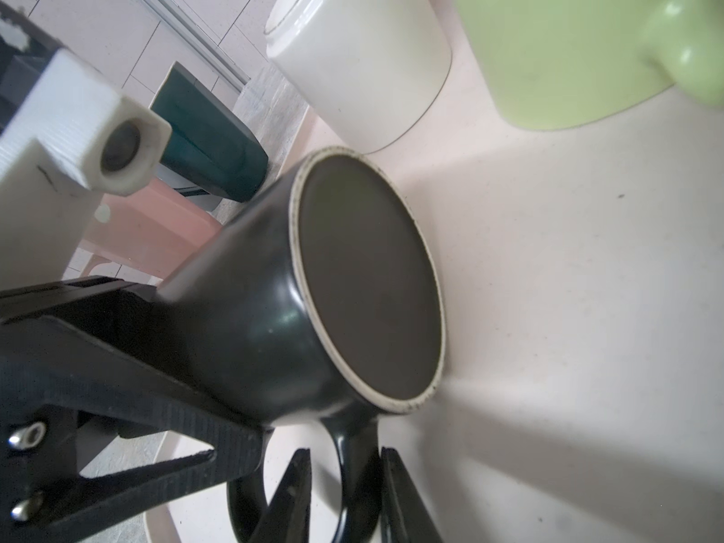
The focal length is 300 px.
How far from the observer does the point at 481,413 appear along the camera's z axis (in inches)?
3.94

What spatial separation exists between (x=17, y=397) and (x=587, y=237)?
0.553 feet

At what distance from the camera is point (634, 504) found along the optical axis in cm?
7.2

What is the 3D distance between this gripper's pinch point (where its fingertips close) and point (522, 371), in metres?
0.064

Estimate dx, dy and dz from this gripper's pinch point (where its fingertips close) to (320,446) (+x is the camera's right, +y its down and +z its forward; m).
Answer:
(-0.013, 0.020, 0.045)

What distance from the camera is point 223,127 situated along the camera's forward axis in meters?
0.299

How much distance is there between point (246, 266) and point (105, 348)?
0.058 meters

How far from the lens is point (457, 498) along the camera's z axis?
0.094 metres

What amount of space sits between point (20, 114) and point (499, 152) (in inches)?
6.53

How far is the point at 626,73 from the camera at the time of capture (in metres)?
0.106

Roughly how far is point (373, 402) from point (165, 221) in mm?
273

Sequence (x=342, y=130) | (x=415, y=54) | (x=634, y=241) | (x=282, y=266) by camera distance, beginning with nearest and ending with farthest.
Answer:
(x=282, y=266) < (x=634, y=241) < (x=415, y=54) < (x=342, y=130)

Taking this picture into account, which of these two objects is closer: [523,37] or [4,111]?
[4,111]

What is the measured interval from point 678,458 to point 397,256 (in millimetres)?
81

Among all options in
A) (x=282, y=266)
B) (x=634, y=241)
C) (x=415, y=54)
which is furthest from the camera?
(x=415, y=54)

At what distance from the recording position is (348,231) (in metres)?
0.088

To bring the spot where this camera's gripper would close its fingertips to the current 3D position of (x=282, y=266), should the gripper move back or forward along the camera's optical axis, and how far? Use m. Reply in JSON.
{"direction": "back", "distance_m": 0.019}

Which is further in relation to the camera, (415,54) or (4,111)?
(415,54)

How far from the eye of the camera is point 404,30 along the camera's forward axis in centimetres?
17.1

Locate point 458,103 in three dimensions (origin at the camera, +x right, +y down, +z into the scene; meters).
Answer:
(0.051, -0.084, 0.174)

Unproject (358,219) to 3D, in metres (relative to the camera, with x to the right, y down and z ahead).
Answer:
(-0.002, -0.014, 0.094)

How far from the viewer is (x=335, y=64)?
0.165m

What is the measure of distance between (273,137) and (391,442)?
363 mm

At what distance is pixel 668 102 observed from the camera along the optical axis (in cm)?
10.6

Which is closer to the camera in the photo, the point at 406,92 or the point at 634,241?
the point at 634,241

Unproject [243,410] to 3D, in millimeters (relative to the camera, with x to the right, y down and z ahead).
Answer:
(-37, 41, 90)

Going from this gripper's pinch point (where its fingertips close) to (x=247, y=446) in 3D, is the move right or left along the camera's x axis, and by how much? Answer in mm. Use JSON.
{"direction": "left", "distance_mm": 30}
